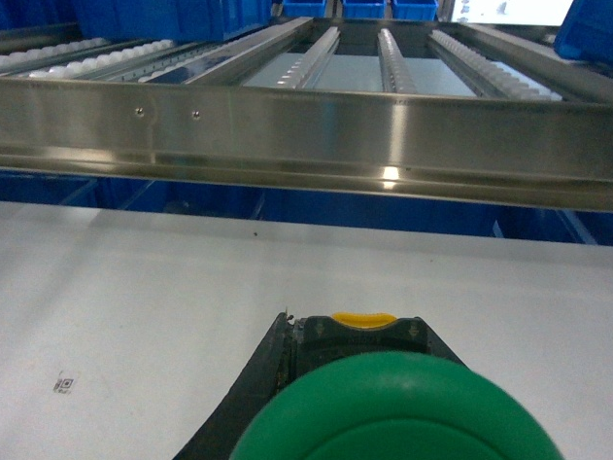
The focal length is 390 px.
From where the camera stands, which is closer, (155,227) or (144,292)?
(144,292)

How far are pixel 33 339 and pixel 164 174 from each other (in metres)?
0.196

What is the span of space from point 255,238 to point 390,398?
15.60 inches

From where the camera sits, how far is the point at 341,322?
85mm

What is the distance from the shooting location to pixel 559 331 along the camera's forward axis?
1.195ft

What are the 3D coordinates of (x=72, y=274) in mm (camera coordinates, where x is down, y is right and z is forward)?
(49, -253, 422)

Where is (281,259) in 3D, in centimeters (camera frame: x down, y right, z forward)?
(3.3, -2.7, 43.2)

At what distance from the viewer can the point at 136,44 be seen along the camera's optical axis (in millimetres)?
852

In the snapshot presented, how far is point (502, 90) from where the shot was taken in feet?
1.733

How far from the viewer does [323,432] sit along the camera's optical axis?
6.2 centimetres

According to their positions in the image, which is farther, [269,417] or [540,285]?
[540,285]

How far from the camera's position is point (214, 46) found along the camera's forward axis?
2.804 feet

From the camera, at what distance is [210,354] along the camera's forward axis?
345 millimetres

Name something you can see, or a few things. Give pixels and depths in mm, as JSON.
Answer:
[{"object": "green button", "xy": [393, 416], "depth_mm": 66}]

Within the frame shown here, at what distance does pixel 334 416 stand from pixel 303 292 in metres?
0.335

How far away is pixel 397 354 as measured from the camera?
0.075 meters

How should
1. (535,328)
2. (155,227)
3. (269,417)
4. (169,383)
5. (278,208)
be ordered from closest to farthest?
(269,417)
(169,383)
(535,328)
(155,227)
(278,208)

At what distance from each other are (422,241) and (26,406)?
411 millimetres
